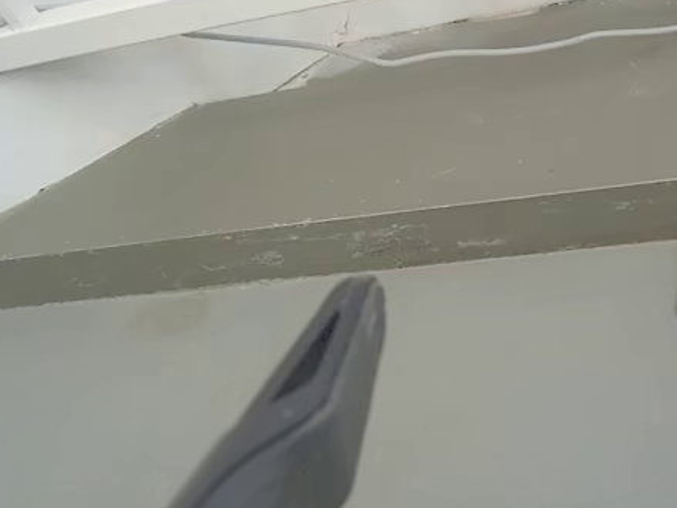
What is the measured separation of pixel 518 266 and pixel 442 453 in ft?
0.63

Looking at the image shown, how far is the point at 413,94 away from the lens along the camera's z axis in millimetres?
832

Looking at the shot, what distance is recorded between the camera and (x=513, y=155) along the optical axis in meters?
0.69

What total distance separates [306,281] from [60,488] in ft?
0.93

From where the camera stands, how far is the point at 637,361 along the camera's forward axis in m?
0.57

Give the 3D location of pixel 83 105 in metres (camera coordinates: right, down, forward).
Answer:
(-0.289, -0.174, 0.954)

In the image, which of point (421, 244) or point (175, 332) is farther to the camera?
point (175, 332)

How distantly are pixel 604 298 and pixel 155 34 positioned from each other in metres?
0.50

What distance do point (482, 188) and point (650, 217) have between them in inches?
6.01

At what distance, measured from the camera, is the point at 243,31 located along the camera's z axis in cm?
89.7

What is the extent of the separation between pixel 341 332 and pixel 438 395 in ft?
1.81

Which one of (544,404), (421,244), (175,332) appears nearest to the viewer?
(544,404)

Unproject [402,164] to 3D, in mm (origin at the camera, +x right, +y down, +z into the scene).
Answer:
(64, -87, 748)

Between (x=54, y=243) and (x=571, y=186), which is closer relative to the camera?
(x=571, y=186)

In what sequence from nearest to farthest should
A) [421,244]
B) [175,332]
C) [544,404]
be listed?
[544,404], [421,244], [175,332]

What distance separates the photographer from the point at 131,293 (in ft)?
2.92

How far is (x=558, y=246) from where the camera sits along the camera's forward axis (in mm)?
674

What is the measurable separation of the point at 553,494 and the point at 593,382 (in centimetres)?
9.7

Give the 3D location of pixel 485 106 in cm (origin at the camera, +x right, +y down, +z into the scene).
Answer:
(15.0, -15.1, 76.3)

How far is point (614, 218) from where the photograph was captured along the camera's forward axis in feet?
2.08

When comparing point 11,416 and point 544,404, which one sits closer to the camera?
point 544,404

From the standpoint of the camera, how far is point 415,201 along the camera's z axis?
2.293 ft

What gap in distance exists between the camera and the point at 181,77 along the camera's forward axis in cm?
98.6
